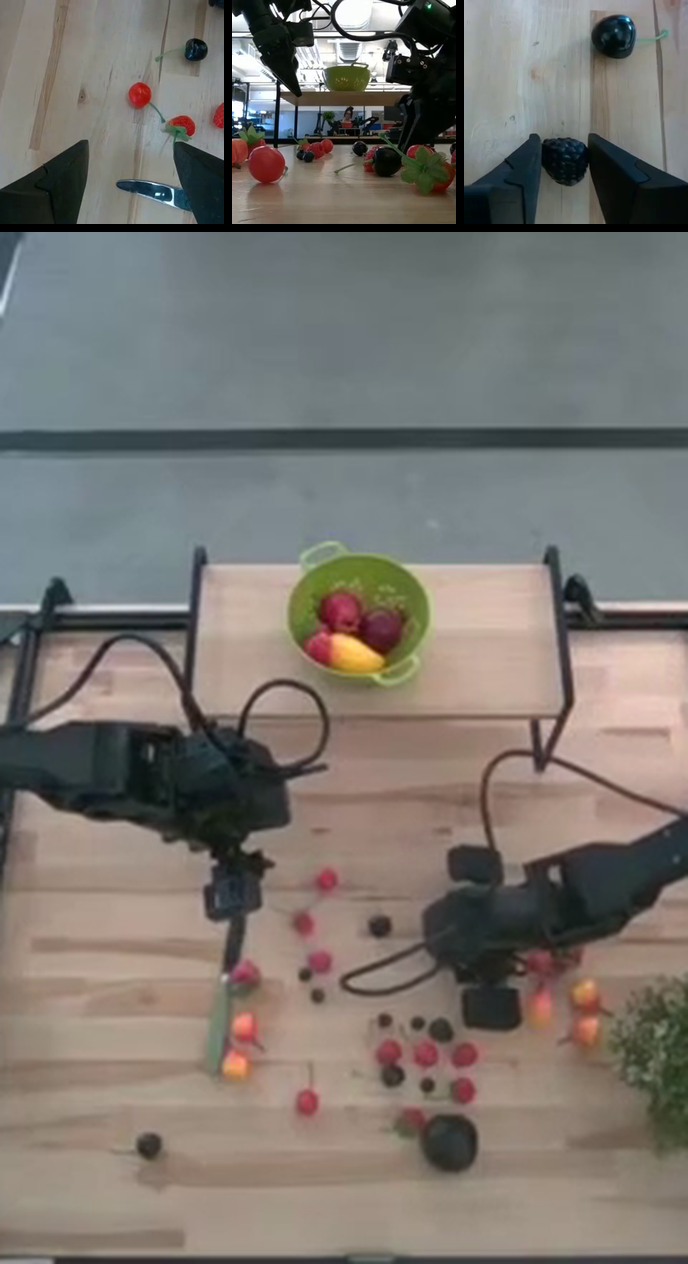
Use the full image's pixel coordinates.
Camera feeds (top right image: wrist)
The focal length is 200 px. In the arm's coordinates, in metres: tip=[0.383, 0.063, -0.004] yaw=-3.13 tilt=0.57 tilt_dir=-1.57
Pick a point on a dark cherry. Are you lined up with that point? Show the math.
Dark cherry: at (614, 36)
Going straight down, the gripper lands at: (568, 145)
Error right in the image ≈ 0.025 m
Error up in the image ≈ 0.058 m
Image right, in the arm's axes = (cos(yaw), sin(yaw)) = (cos(-3.13), sin(-3.13)) = (-1.000, -0.012)
Image up, in the arm's axes = (-sin(yaw), cos(yaw)) = (0.012, -1.000)
Move = error right × image right + error up × image up = 0.025 × (-1.000, -0.012) + 0.058 × (0.012, -1.000) = (-0.024, -0.058) m
Target = tip + move = (0.383, 0.063) + (-0.024, -0.058) = (0.359, 0.005) m
Length of the move = √((-0.024)² + (-0.058)²) = 0.063 m
Lined up (within 0.02 m)? 0.063 ≥ 0.02, so no
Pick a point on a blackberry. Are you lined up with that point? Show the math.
Blackberry: at (565, 160)
Going straight down, the gripper lands at: (568, 145)
Error right in the image ≈ -0.003 m
Error up in the image ≈ -0.008 m
Image right, in the arm's axes = (cos(yaw), sin(yaw)) = (cos(-3.13), sin(-3.13)) = (-1.000, -0.012)
Image up, in the arm's axes = (-sin(yaw), cos(yaw)) = (0.012, -1.000)
Move = error right × image right + error up × image up = -0.003 × (-1.000, -0.012) + (-0.008) × (0.012, -1.000) = (0.003, 0.008) m
Target = tip + move = (0.383, 0.063) + (0.003, 0.008) = (0.386, 0.071) m
Length of the move = √(0.003² + 0.008²) = 0.009 m
Lined up (within 0.02 m)? 0.009 < 0.02, so yes
